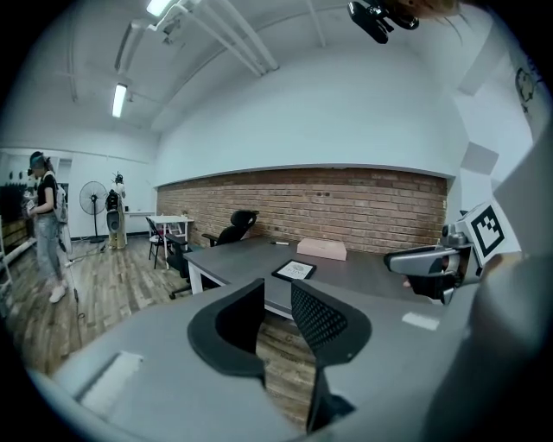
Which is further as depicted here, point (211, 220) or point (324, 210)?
point (211, 220)

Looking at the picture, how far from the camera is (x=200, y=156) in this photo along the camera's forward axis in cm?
159.2

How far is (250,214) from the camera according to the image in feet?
3.474

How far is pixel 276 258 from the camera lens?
739 millimetres

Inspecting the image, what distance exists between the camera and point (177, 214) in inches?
86.74

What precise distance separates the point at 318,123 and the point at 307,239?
0.957 m

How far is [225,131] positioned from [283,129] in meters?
0.825

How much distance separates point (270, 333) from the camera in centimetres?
88.7

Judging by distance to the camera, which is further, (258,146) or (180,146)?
(180,146)

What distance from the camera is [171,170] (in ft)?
6.833

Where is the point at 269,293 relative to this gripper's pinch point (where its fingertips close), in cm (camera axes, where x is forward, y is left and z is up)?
(31.0, 4.2, -20.8)

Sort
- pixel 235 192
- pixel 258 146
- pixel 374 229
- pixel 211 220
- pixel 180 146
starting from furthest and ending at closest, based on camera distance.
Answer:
1. pixel 180 146
2. pixel 211 220
3. pixel 235 192
4. pixel 258 146
5. pixel 374 229

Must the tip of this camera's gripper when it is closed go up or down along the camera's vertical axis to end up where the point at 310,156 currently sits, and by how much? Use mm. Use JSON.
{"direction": "up", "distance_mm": 540}

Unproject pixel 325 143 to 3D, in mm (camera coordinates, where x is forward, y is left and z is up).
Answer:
(895, -358, 578)

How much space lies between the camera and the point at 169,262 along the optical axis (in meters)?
1.055

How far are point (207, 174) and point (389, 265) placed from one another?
1853mm

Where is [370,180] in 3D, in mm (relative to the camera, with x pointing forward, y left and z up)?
(886, -720, 298)

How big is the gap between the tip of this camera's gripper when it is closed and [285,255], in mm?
704

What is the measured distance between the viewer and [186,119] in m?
1.883

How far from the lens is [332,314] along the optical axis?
0.060m

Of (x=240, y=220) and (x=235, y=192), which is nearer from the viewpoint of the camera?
(x=240, y=220)

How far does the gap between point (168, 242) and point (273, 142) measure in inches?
78.34

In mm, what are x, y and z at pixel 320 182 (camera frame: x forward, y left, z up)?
(1061, -351, 307)

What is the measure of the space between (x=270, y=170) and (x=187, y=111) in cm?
255.7

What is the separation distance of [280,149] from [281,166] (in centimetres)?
14.9

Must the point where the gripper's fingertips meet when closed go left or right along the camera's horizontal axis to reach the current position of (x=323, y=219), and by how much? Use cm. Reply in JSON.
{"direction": "right", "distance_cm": 36.7}

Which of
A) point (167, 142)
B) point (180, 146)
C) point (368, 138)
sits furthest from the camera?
point (167, 142)
